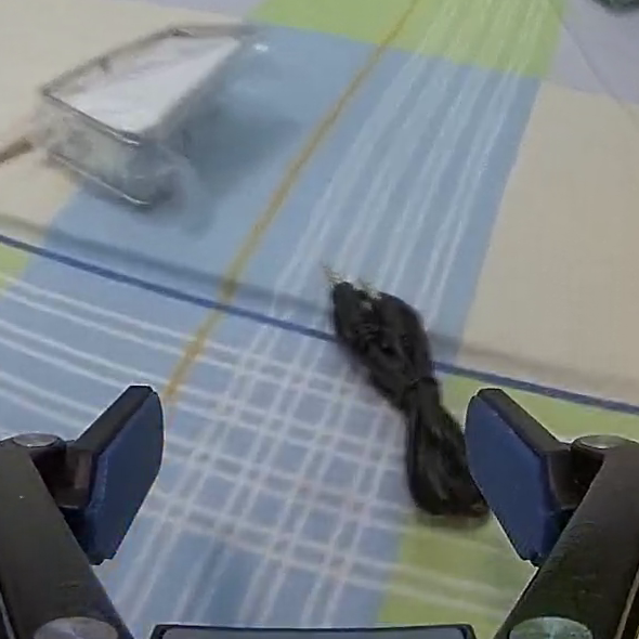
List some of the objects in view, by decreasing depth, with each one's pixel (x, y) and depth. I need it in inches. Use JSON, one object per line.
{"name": "clear plastic container", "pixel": [121, 120], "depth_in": 10.5}
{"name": "black cable bundle", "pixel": [381, 331], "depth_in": 9.0}

